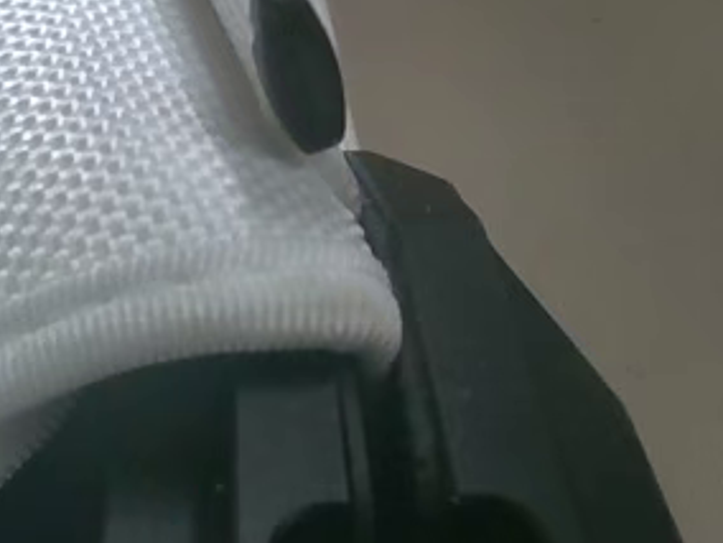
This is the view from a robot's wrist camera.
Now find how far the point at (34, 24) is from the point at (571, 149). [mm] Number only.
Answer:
68
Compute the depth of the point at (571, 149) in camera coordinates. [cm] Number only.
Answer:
12.0
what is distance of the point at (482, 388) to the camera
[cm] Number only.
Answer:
6.3
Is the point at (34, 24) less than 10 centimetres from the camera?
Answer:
Yes.
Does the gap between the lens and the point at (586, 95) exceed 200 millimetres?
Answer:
No.
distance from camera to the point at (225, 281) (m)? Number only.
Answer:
0.061
